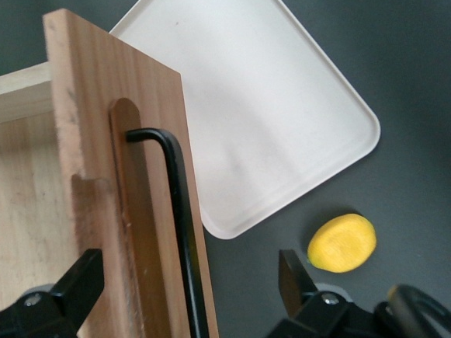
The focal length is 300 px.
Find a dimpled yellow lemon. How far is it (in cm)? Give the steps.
Position in the image: (343, 244)
Opposite edges: (319, 267), (366, 220)
Size in the image = sqrt((366 - 319)**2 + (267 - 220)**2) = 66 px
Physical size ~ 7.9 cm
Depth = focal length * physical size / size in the image = 300 * 7.9 / 66 = 35.9 cm
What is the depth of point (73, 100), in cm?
15.4
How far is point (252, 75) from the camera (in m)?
0.412
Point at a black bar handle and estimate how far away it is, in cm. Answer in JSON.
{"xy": [172, 151], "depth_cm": 17.1}
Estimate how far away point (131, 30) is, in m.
0.482
